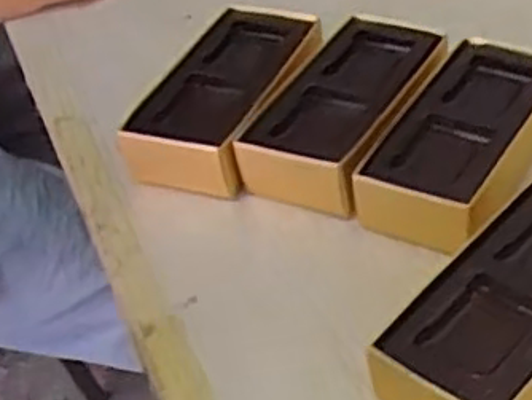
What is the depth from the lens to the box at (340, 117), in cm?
44.5
